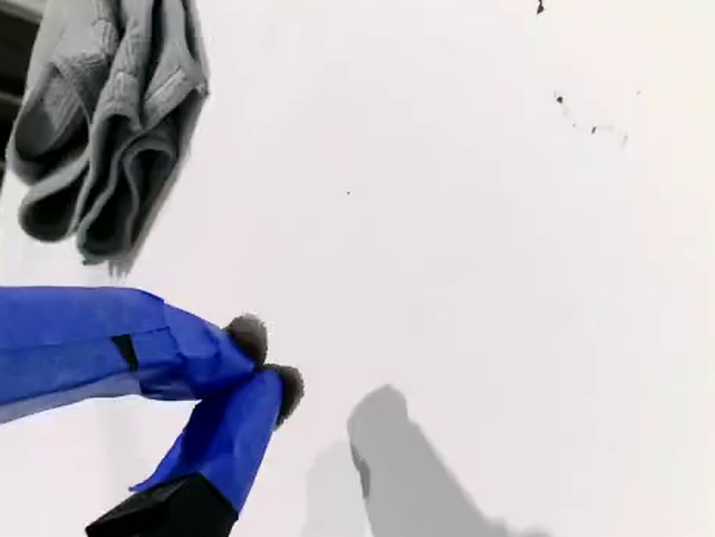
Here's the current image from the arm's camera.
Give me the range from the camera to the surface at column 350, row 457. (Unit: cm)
15.8 centimeters

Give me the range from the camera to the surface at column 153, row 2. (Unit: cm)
34.2 centimeters

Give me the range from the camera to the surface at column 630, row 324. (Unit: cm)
10.3 centimeters

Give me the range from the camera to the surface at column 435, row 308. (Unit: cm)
14.1 centimeters

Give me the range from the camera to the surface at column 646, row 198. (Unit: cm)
10.5 centimeters

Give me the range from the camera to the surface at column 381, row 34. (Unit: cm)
17.7 centimeters

